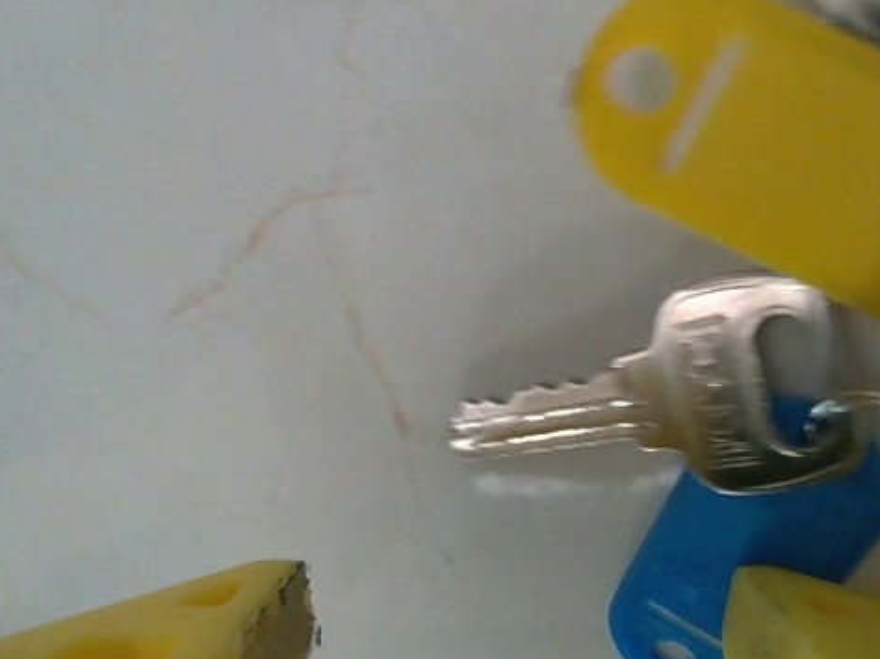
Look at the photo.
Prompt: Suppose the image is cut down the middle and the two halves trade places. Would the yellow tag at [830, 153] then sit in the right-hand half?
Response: No

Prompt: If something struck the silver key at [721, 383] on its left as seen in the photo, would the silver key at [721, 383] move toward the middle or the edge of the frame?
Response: The edge

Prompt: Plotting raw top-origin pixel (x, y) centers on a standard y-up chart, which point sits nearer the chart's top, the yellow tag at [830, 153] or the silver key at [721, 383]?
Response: The silver key

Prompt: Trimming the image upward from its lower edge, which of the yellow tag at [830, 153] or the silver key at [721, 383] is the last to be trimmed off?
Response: The yellow tag

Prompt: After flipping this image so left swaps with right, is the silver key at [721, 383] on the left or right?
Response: Left

